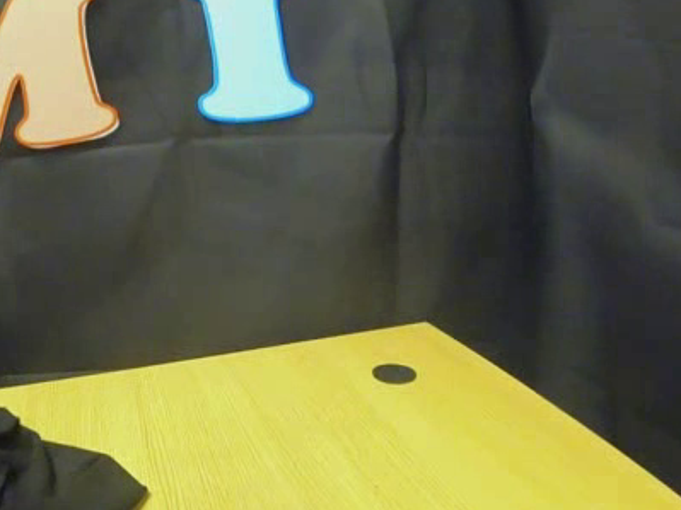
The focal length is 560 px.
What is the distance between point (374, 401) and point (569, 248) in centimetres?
57.9

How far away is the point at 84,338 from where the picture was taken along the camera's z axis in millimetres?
756

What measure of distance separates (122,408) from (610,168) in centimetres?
87.9

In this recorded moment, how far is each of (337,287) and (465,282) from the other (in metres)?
0.24

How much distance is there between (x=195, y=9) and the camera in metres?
0.75

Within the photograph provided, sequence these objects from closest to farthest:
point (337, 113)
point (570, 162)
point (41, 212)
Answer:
point (41, 212) → point (337, 113) → point (570, 162)

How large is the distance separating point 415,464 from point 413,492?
0.04m

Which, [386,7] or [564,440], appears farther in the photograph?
[386,7]

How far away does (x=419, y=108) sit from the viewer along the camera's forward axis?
878 mm

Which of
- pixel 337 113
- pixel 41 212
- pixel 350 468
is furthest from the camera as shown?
pixel 337 113

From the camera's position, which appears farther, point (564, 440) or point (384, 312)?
point (384, 312)

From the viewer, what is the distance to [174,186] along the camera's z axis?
2.538ft

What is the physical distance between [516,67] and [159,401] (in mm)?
866

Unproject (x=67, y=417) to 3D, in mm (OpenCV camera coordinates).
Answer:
(-302, 198, 548)

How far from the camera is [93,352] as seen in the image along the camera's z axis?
2.501 ft

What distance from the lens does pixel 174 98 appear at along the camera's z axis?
757 millimetres

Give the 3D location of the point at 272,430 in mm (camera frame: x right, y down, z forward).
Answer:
(-65, 198, 536)

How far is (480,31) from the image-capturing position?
0.90 m

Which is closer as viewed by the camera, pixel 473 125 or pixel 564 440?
pixel 564 440

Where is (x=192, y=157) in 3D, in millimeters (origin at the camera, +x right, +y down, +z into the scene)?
(-198, -163, 777)

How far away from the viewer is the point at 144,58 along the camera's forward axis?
73.4 cm

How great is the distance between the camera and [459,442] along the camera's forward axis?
1.716 ft

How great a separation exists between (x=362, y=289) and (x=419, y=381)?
0.25 meters
